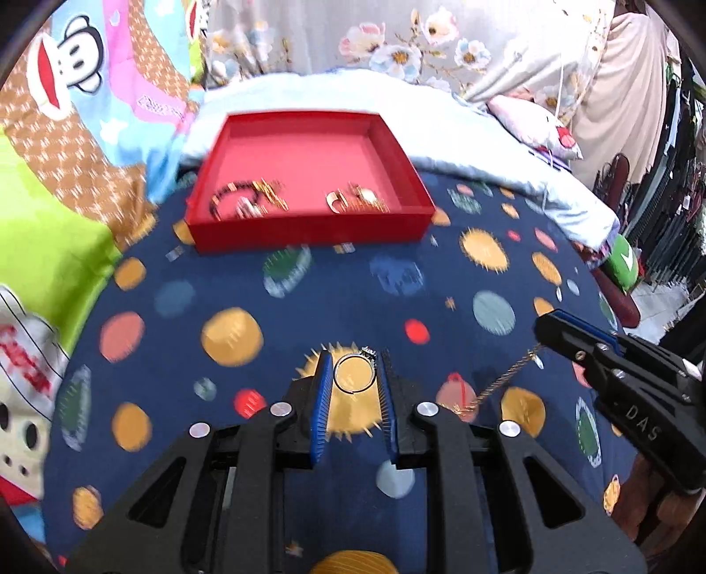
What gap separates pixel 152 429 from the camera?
0.127m

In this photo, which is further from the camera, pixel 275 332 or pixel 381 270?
pixel 381 270

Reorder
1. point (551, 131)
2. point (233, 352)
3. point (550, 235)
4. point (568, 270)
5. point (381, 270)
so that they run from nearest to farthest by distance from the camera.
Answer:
1. point (233, 352)
2. point (381, 270)
3. point (568, 270)
4. point (550, 235)
5. point (551, 131)

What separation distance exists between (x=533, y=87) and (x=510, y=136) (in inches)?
15.72

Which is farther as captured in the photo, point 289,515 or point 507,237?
point 507,237

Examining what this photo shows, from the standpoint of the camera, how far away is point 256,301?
212 mm

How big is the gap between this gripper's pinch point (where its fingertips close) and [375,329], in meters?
0.083

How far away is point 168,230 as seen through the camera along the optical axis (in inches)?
10.14

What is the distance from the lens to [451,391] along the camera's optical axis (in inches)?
7.19

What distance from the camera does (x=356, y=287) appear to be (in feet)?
0.774

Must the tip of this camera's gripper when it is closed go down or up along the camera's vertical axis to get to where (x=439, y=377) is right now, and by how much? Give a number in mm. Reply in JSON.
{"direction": "down", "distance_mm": 33}

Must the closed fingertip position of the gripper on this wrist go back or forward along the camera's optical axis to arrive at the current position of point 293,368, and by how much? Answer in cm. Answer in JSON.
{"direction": "forward", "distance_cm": 5.0}

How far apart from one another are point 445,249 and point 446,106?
0.936 metres

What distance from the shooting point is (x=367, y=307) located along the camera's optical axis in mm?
224

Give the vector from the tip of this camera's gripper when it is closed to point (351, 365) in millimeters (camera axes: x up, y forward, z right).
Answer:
(-21, 58, -2)

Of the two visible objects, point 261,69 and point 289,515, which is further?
point 261,69

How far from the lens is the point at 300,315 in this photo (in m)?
0.210

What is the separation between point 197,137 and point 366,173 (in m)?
0.306

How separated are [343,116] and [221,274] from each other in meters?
0.310

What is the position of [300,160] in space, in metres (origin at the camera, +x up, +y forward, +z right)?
(0.175, 0.341, -0.074)

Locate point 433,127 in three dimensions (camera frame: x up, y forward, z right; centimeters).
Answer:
(40.0, 57.6, 20.2)

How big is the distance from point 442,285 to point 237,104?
65.6 cm

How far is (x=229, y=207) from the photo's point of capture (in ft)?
0.905

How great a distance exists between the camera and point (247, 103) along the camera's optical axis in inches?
21.41

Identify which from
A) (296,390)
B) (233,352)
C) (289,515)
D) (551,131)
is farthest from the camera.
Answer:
(551,131)

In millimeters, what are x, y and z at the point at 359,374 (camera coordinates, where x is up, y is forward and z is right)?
(-61, 184, 4)

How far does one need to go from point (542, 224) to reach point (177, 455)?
55.2 cm
